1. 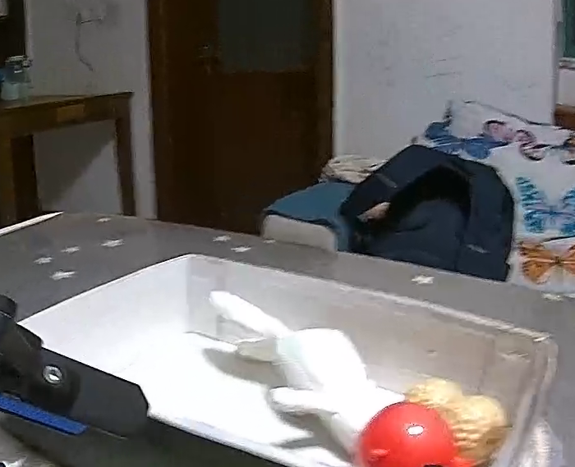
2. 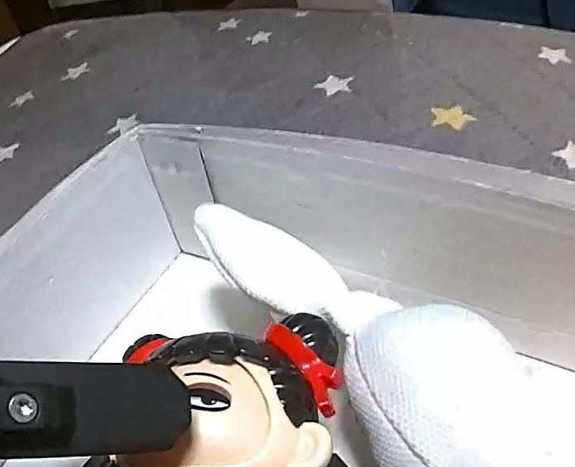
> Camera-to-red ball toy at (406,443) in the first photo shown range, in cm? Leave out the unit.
25.8
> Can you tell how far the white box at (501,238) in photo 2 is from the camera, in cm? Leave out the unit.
17.7
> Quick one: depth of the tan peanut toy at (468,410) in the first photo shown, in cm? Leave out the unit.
30.9
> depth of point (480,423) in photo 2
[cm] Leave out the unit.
13.5
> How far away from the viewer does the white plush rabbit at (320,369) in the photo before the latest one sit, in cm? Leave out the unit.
34.5
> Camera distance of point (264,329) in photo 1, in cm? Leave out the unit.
39.0
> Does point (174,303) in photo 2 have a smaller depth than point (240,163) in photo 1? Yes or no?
yes
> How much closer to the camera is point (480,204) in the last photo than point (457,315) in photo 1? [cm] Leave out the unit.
19.8
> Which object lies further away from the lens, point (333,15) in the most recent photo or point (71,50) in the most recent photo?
point (71,50) in the most recent photo
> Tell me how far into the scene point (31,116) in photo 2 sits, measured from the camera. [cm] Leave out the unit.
44.5
